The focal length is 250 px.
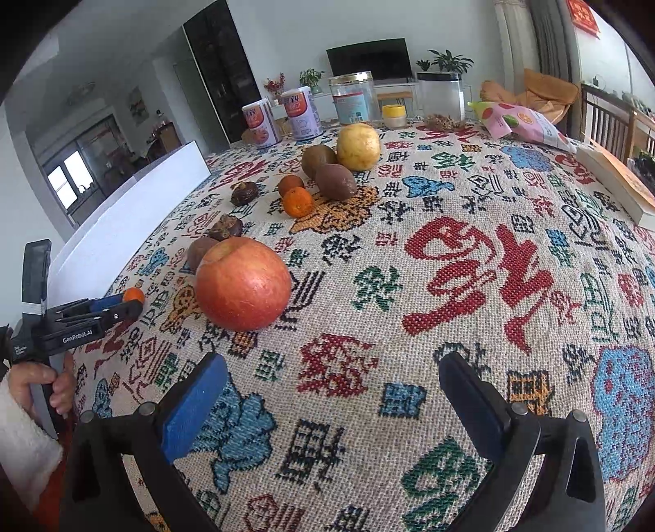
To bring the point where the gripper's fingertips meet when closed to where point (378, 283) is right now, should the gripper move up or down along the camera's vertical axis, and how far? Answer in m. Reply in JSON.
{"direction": "up", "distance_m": 0.035}

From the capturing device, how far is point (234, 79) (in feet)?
7.44

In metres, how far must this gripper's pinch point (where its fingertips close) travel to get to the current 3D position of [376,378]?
0.03

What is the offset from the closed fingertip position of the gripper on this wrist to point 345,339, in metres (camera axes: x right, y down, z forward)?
(0.008, -0.001, 0.025)

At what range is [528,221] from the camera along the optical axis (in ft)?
0.57

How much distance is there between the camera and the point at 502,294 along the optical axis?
142mm

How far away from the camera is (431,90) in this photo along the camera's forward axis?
0.33 meters

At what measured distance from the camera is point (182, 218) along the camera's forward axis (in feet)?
1.22

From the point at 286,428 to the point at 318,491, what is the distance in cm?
4.1

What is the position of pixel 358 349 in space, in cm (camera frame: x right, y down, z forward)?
(1.6, 4.0, 14.7)

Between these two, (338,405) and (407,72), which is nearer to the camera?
(338,405)

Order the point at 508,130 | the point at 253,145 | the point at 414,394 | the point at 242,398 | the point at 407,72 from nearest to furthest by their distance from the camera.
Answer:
the point at 414,394 < the point at 242,398 < the point at 508,130 < the point at 253,145 < the point at 407,72

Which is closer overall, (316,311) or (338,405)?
(338,405)

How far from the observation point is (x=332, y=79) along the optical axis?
380 mm

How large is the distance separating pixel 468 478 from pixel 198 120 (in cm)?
495.0

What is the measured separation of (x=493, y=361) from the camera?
0.12 metres

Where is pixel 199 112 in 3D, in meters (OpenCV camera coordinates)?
(-2.262, -2.915, 3.170)

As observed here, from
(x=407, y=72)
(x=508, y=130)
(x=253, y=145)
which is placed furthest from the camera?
(x=407, y=72)

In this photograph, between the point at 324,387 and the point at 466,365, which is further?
the point at 324,387

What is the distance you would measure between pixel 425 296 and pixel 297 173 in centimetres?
28.0

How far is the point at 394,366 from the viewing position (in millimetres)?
133

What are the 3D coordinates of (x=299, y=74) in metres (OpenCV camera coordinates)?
(-0.375, -2.413, 2.180)

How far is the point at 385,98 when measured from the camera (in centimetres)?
194.8

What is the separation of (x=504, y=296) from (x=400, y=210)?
123 mm

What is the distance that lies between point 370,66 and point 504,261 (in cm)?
288.3

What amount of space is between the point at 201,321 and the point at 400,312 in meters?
0.16

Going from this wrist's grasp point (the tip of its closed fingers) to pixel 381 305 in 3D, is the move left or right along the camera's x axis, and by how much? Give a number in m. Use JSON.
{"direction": "right", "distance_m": 0.032}
